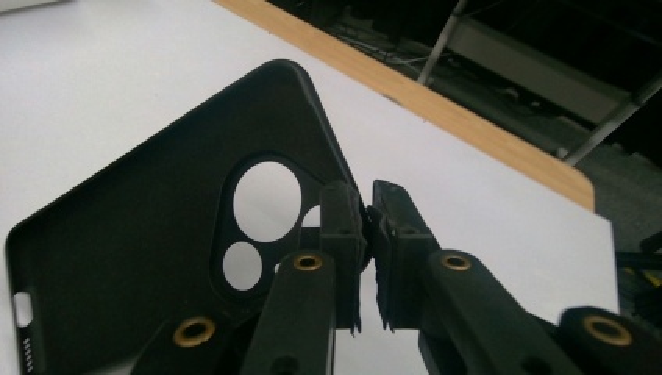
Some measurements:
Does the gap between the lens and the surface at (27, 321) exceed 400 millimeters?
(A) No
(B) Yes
A
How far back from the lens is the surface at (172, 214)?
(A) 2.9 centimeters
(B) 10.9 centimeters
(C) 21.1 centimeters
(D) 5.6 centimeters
B
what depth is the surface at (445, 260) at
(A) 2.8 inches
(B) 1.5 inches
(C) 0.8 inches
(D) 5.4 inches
A
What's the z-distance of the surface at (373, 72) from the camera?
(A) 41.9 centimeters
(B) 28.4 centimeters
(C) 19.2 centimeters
A
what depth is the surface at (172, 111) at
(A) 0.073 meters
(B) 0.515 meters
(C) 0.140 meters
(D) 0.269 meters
D
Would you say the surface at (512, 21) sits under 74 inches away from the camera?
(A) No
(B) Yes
B
